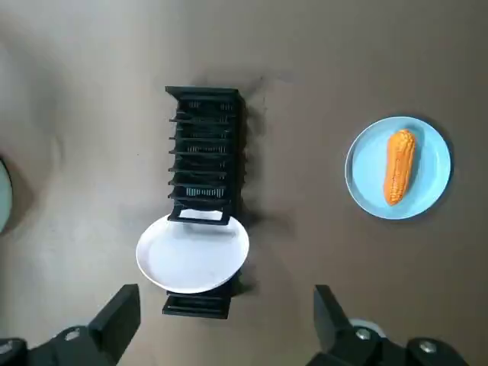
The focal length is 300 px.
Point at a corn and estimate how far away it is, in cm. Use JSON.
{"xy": [399, 165], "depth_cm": 50.2}
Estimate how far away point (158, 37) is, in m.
0.54
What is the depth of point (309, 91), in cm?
53.6
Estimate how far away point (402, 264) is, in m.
0.57
